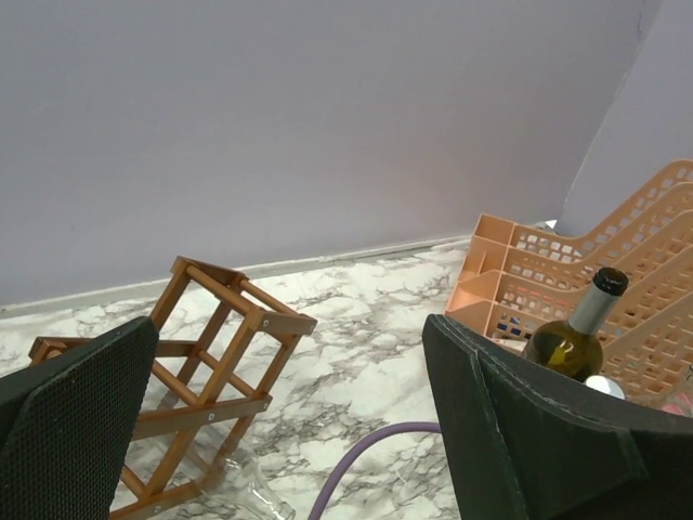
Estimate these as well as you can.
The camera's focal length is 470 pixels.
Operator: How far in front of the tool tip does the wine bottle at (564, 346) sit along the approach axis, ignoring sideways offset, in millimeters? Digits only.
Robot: 163
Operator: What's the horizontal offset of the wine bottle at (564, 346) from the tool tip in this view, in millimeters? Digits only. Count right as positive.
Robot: 270
